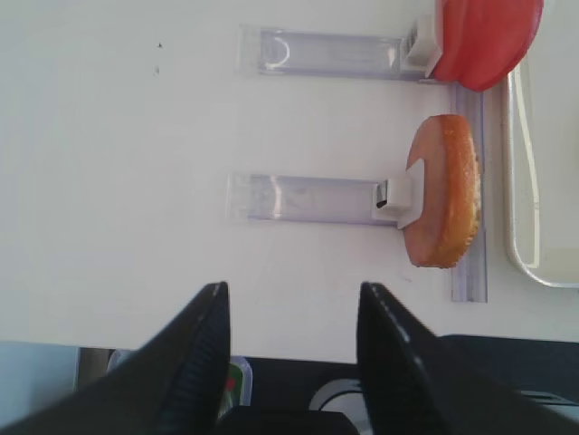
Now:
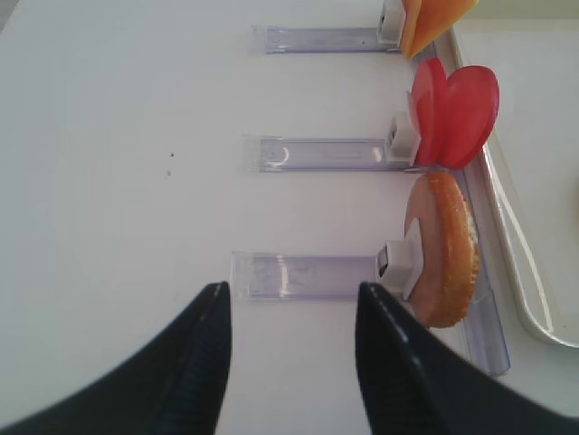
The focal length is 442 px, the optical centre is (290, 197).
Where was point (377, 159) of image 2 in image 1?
[390, 64]
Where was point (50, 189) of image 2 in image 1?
[28, 83]
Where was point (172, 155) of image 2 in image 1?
[160, 47]
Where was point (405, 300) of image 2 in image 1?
[399, 229]
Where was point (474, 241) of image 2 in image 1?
[477, 206]
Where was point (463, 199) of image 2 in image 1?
[475, 159]
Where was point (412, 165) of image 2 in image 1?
[427, 76]
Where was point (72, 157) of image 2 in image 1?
[47, 43]
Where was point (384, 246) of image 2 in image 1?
[385, 181]
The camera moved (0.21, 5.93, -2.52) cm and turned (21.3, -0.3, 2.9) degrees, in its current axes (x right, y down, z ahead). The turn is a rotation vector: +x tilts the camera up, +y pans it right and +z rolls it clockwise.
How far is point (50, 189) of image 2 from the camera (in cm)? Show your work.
Same point in image 1: (28, 83)
Lens distortion: small
Corrected for the turn = (28, 83) rotated by (-21.3, 0.3, -2.9) degrees = (35, 263)
Parallax in y = 263 - 189 = 74 px
Pixels from centre = 263 - 197 = 66 px
Depth = (focal length · move down - pixels from centre · move ahead) / parallax = (442 · 5.93 - 66 · (-2.52)) / 74 = (2621.06 - (-166.32)) / 74 = 2787.38 / 74 = 37.7 cm
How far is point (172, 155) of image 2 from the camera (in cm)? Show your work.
Same point in image 1: (160, 47)
Lens distortion: small
Corrected for the turn = (160, 47) rotated by (-21.3, 0.3, -2.9) degrees = (166, 223)
Parallax in y = 223 - 155 = 68 px
Pixels from centre = 223 - 197 = 26 px
Depth = (focal length · move down - pixels from centre · move ahead) / parallax = (442 · 5.93 - 26 · (-2.52)) / 68 = (2621.06 - (-65.52)) / 68 = 2686.58 / 68 = 39.5 cm
